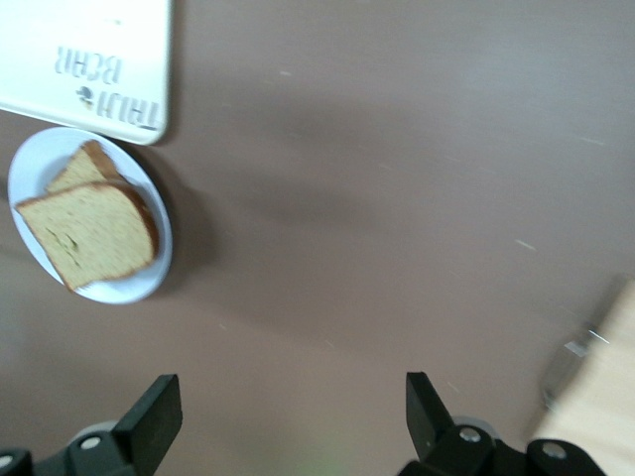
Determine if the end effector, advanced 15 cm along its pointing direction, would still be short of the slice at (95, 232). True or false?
True.
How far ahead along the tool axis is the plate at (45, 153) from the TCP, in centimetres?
Approximately 29.6 cm.
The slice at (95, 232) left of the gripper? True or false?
True.
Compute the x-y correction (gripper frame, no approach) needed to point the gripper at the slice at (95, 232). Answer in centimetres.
22.6 cm left, then 3.9 cm up.
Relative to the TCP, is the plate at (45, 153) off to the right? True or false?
False.
